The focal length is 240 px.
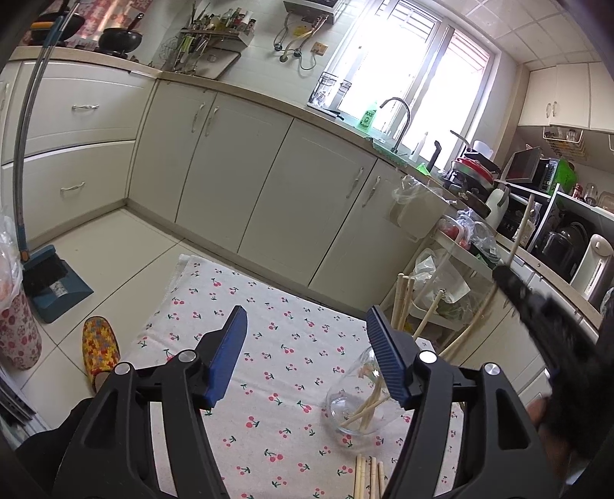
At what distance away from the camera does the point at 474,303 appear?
85.2cm

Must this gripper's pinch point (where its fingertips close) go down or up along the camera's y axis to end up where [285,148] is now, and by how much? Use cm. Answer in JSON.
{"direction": "up", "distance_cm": 44.5}

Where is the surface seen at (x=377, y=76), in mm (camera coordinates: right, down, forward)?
(504, -1204, 1265)

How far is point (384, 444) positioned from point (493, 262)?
894 mm

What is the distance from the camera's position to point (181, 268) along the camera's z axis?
35.6 cm

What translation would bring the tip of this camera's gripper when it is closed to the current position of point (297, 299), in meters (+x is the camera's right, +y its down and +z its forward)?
(-0.012, 0.052, 0.277)

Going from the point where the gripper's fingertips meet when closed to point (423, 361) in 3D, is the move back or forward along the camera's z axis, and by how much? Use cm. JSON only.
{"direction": "back", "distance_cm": 6.0}

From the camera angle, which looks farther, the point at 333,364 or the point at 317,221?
the point at 317,221

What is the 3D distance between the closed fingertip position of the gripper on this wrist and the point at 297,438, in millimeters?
173

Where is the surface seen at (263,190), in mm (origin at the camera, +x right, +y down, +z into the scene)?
(-178, -253, 977)

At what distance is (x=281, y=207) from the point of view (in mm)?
1000

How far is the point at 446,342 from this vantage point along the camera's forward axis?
3.082 feet

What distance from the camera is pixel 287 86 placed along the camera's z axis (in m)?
1.234

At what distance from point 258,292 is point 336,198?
0.677 meters

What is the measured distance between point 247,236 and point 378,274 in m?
0.634

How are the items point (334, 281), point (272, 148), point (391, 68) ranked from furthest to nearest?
1. point (391, 68)
2. point (334, 281)
3. point (272, 148)

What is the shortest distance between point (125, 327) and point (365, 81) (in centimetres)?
186.8

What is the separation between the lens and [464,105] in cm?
122.9

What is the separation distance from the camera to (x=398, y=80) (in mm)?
1259

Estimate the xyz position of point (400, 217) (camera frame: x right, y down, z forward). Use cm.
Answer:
(36.4, -12.5, 85.4)

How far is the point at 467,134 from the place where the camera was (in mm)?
1289

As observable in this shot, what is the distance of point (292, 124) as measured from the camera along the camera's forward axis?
2.809 feet

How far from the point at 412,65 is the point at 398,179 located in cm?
116.1

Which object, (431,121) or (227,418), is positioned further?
(431,121)

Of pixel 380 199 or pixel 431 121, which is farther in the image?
pixel 431 121

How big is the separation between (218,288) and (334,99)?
4.850ft

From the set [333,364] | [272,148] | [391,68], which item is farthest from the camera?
[391,68]
